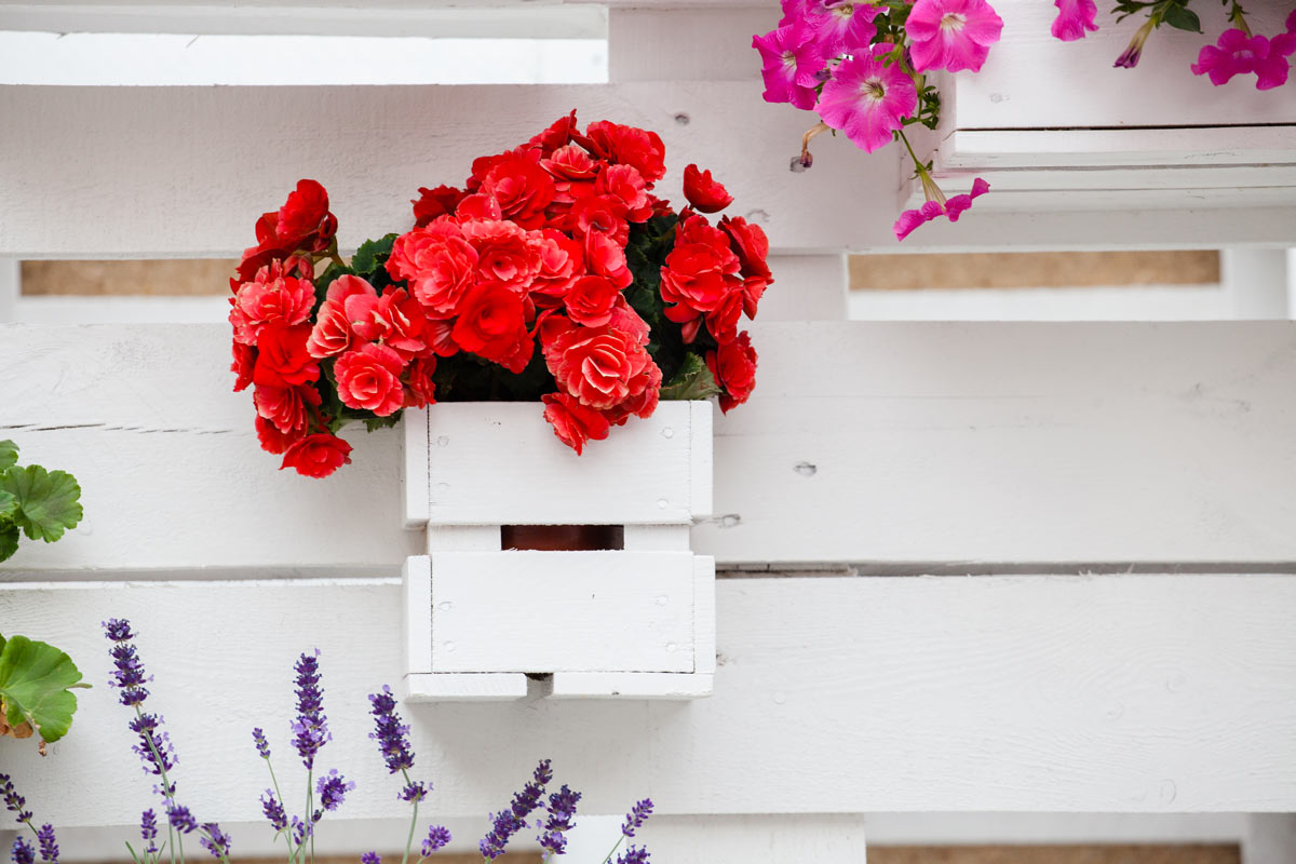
[request] How far is the white wooden planter box at (x=557, y=591) from the pink petunia bloom at (x=867, y=102)? Round it.
[reply] About 34 cm
[request] How far is the red flower cluster at (x=501, y=298) from the point at (x=1250, y=21)? Round it.
[reply] About 46 cm
[request] How far is the point at (x=1174, y=521) from the purple lavender flower at (x=310, y=710)? Round it.
[reply] About 57 cm
[request] How far is the point at (x=166, y=379) from the point at (x=738, y=77)? Round it.
[reply] About 43 cm
[request] What's the range from the camera to the pink petunia bloom at (x=867, y=102)? Round it.
[reply] About 91 cm
[request] Is the camera more than 150 cm away from the point at (x=1174, y=521)?
[reply] No
[request] Quick one: depth of the white wooden planter box at (x=557, y=591)? Round it.
[reply] About 93 cm
[request] Which of the point at (x=738, y=77) and the purple lavender flower at (x=310, y=710) is at the greater distance from the camera?
[reply] The point at (x=738, y=77)
